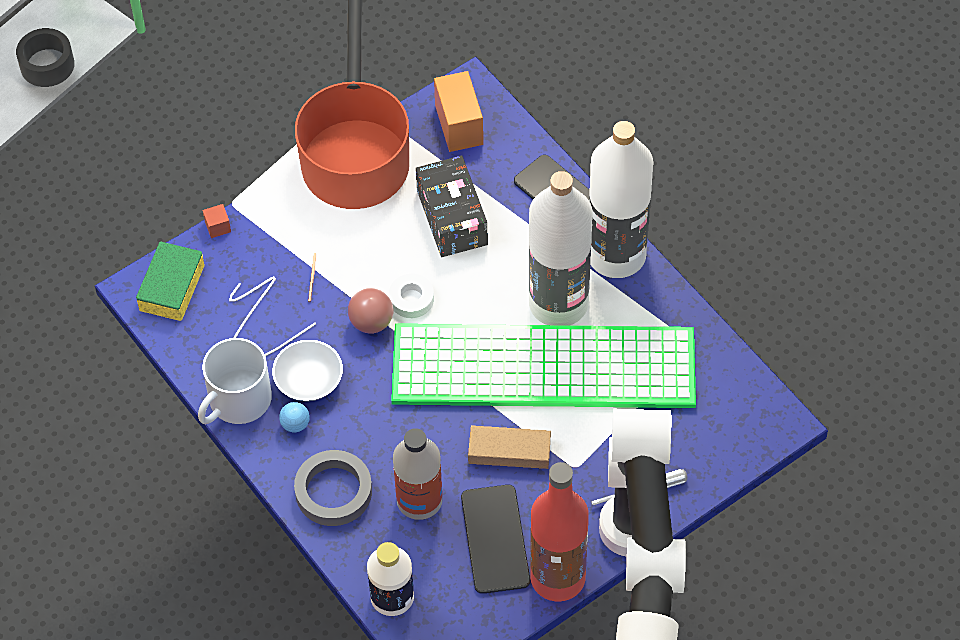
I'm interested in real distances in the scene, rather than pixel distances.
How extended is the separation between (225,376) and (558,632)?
83.2cm

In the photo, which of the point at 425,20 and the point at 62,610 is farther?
the point at 425,20

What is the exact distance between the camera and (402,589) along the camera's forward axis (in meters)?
3.40

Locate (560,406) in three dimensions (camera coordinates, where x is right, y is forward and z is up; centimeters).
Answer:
(11.5, 361.9, -12.4)

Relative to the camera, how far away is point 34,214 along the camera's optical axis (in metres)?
4.61

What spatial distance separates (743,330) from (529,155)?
770 millimetres

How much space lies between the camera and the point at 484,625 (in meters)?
3.44

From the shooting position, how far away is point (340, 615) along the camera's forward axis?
13.727 ft

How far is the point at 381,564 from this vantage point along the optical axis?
3359 millimetres

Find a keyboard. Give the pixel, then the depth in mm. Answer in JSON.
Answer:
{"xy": [544, 365], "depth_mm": 3642}

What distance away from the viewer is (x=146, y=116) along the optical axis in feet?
15.50

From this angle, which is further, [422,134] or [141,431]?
[141,431]

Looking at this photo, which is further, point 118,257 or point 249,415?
point 118,257

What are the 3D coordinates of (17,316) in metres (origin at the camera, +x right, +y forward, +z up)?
(-0.821, 4.498, 0.006)

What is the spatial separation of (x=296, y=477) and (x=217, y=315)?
0.31 m

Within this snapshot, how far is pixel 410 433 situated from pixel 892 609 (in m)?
1.14

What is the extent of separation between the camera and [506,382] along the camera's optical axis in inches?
142.69

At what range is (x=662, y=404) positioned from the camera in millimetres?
3608
